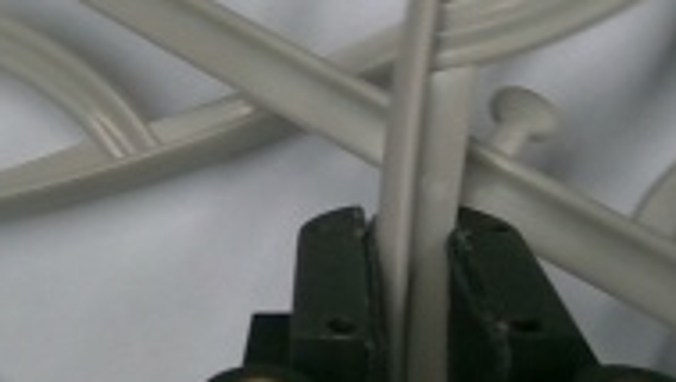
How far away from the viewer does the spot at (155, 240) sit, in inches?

5.7 inches.

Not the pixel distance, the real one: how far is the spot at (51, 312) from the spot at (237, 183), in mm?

The distance is about 44 millimetres.

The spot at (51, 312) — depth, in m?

The camera is 0.146 metres from the spot at (51, 312).

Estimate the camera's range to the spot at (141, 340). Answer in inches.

Roughly 5.6 inches from the viewpoint.

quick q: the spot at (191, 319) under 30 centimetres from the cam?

yep

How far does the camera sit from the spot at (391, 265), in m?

I'd say 0.089 metres.

